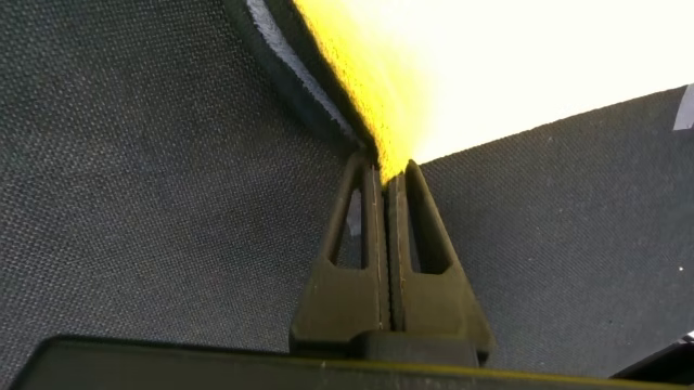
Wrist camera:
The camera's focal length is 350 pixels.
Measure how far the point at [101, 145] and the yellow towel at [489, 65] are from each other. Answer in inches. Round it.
Approximately 6 inches.
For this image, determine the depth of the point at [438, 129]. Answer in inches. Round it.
It's about 6 inches away.
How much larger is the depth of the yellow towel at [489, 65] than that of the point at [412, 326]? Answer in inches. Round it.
The yellow towel at [489, 65] is 3 inches farther back.
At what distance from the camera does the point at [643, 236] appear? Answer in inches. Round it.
9 inches.
